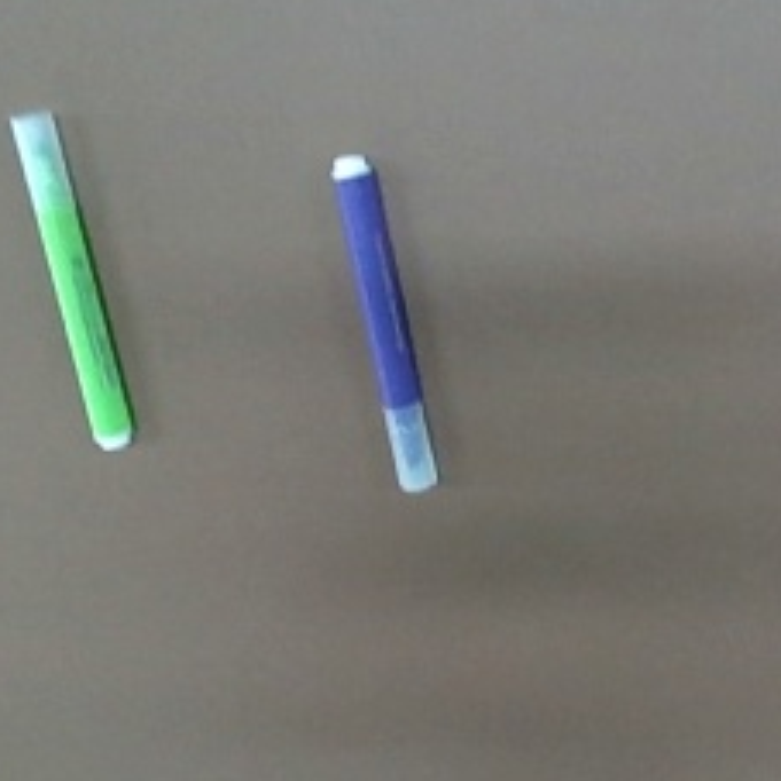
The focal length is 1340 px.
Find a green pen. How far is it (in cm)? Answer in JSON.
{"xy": [36, 132], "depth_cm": 50.2}
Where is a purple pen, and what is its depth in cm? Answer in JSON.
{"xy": [359, 180], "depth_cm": 50.2}
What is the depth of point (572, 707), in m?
0.577
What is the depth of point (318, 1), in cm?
48.3
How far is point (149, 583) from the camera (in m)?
0.569
